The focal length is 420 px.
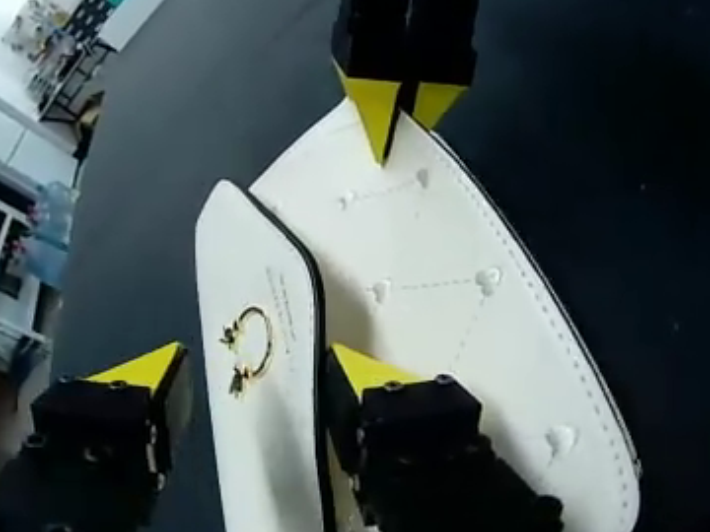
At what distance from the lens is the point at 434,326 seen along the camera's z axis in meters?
0.133

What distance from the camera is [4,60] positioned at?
365.1 centimetres

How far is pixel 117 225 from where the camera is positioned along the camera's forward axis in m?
0.449

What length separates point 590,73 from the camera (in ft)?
0.572

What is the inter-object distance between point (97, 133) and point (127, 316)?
66.9cm

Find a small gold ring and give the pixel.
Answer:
(249, 345)

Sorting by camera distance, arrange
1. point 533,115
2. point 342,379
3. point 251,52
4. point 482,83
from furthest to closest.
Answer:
1. point 251,52
2. point 482,83
3. point 533,115
4. point 342,379

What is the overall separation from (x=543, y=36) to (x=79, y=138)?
18.709 feet

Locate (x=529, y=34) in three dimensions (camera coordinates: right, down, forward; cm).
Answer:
(11.2, -12.7, 20.5)

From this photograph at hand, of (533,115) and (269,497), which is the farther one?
(533,115)

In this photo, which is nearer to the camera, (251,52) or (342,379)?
(342,379)

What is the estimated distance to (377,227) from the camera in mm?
160

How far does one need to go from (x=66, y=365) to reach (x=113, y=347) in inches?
4.75

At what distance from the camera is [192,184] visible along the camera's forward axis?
1.205ft

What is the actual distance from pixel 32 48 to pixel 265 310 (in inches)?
244.44

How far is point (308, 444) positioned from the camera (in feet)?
0.410

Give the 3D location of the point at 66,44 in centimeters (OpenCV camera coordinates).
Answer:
(-361.1, -281.9, 384.3)

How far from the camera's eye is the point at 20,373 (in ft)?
8.787
